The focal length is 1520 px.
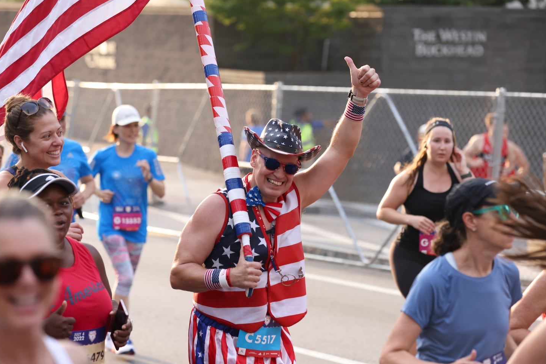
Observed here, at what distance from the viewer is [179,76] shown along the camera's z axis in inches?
1735

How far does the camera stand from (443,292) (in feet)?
21.7

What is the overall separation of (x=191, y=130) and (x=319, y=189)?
61.5 feet

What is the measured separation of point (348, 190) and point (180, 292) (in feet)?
49.1

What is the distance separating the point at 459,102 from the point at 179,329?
22.7m

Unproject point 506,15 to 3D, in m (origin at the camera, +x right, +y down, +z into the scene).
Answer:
(5.92, -4.22, 38.62)

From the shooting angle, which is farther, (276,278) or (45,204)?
(276,278)

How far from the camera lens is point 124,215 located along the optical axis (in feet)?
47.7

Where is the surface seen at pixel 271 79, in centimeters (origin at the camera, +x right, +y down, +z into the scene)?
(-5, -258, 3812)

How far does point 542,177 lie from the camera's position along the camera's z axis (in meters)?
33.7

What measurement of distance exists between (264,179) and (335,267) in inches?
561

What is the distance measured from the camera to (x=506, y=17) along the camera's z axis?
1521 inches

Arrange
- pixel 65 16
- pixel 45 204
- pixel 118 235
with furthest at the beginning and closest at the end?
pixel 118 235 → pixel 65 16 → pixel 45 204

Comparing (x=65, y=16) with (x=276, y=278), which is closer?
(x=276, y=278)

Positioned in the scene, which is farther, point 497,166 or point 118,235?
point 497,166

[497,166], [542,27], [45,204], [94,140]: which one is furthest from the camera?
[94,140]

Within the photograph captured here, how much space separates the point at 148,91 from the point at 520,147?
13.2 metres

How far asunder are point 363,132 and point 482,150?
36.9 ft

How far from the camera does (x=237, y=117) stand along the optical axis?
3781 centimetres

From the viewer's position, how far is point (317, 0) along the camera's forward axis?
40.6m

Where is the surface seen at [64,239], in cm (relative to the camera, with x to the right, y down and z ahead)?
(-97, 27, 712)

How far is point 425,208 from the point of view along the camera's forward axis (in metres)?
12.4

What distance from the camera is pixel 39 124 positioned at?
29.0 ft
